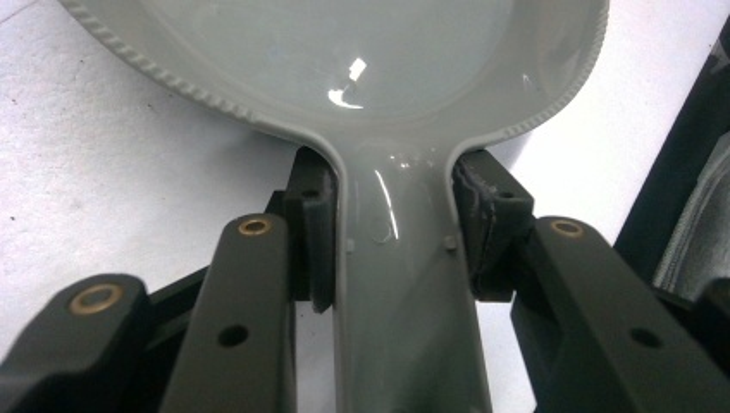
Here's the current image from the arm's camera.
How far is it from the pan seen at <362, 59> over to the surface at <431, 104>? -> 26 millimeters
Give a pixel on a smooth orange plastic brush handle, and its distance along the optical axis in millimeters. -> Can't see any smooth orange plastic brush handle
Camera-to-surface at <649, 193> range? -> 243 millimeters
